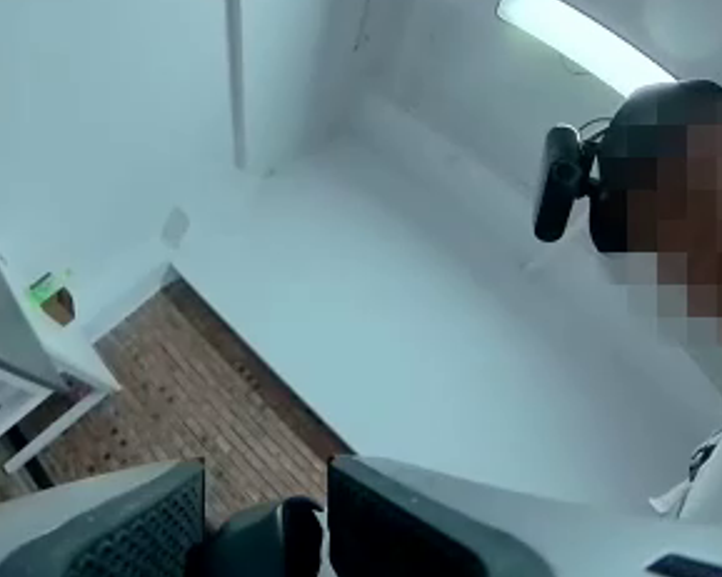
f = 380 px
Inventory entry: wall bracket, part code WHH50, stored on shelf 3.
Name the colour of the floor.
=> The floor is brown.
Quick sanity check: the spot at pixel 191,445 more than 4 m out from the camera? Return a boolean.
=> False
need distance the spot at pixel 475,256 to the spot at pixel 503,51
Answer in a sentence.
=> The direct distance between the spot at pixel 475,256 and the spot at pixel 503,51 works out to 1.21 m.
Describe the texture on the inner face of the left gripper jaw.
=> It has a fine, grid-like texture of small raised bumps or dimples.
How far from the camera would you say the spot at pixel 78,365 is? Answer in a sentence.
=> The distance from the camera to the spot at pixel 78,365 comes out to 1.22 m.
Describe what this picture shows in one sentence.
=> A tilted view of a pale room shows a person at the right edge with a dark device strapped to their head, a lit lamp overhead, a patch of brown floor, and dark gripper jaws along the bottom.
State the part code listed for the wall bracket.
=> The part code is WHH50.
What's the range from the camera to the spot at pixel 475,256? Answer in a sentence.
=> The estimated depth of the spot at pixel 475,256 from the camera is 2.46 m.
